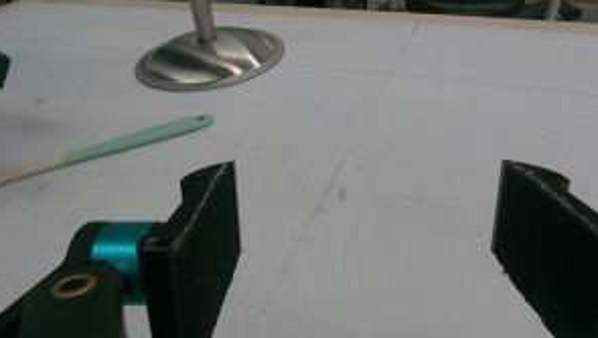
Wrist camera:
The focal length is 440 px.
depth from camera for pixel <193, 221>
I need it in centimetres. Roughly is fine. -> Roughly 8 cm
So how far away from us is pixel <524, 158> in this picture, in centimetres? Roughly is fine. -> Roughly 27 cm
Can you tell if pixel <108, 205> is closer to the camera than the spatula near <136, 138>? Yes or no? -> Yes
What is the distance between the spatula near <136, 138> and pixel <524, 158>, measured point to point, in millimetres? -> Roughly 269 mm
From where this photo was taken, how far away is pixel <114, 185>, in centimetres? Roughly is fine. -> Roughly 29 cm
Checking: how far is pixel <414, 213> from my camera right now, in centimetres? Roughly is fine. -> Roughly 25 cm
